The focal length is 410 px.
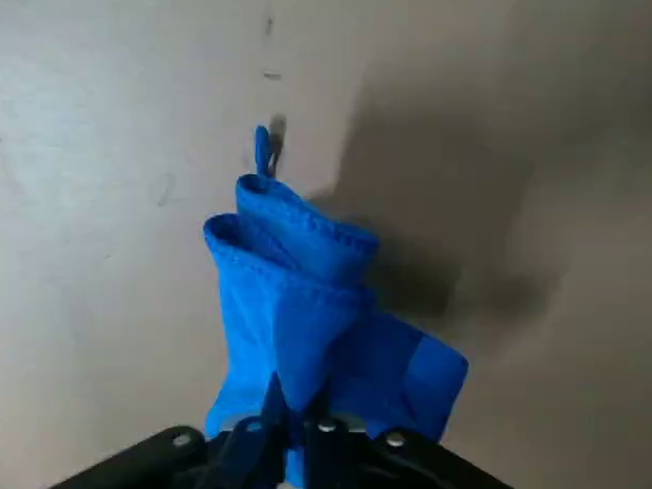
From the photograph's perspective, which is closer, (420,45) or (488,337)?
(420,45)

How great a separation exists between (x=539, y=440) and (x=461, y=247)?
18.7 centimetres

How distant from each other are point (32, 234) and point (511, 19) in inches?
10.43

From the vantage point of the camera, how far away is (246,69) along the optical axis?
17.9 cm

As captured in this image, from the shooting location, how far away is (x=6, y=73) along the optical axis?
185mm

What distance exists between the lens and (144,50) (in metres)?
0.177

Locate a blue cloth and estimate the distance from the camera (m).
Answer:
(302,300), 0.123 m

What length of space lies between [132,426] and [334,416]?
276mm

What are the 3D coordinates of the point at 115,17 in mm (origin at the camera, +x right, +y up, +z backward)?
(-88, 96, -171)

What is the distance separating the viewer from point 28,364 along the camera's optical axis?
0.949 feet

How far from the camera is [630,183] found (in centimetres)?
19.5

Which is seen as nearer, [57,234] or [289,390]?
[289,390]

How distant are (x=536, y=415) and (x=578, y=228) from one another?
0.151 meters

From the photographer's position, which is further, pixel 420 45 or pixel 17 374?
pixel 17 374

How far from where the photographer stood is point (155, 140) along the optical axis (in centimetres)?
19.8

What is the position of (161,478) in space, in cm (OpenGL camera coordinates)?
(-3.8, -5.5, -9.4)

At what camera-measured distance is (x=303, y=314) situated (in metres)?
0.124

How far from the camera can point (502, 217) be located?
208mm
